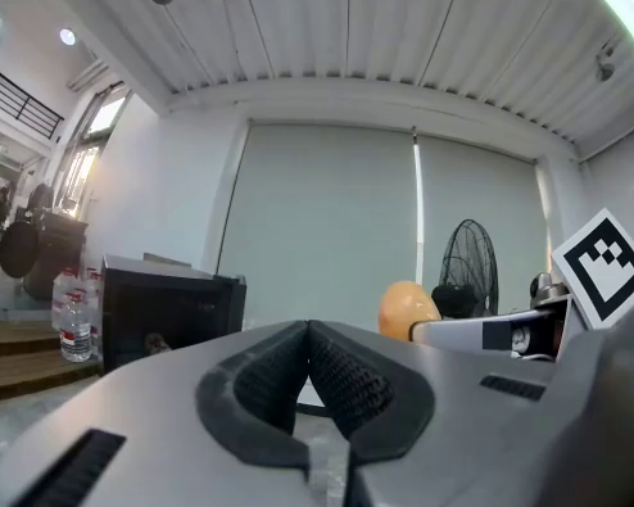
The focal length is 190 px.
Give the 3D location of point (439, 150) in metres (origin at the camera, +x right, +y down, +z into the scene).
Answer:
(1.354, -1.081, 1.749)

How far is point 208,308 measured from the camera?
64.9 cm

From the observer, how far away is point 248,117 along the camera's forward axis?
1.862 m

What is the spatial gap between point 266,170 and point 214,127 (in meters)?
0.791

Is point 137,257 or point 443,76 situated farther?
point 137,257

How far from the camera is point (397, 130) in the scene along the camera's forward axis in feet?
5.916

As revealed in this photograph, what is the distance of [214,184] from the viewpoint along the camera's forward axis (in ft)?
5.337

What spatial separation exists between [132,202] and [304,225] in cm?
208.7

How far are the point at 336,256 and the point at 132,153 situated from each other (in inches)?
116.85

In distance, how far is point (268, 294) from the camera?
1.756m

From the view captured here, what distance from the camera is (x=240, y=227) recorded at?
182.1 centimetres

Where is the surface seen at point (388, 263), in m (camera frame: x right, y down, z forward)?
(0.640, 0.100, 1.713)

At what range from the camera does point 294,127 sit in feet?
6.163

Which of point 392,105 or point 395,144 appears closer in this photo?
point 392,105

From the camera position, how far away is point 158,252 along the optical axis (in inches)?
63.87

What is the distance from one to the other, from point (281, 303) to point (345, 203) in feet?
3.607

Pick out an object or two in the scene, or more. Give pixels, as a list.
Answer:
- potato [407,311]
- fridge [170,311]
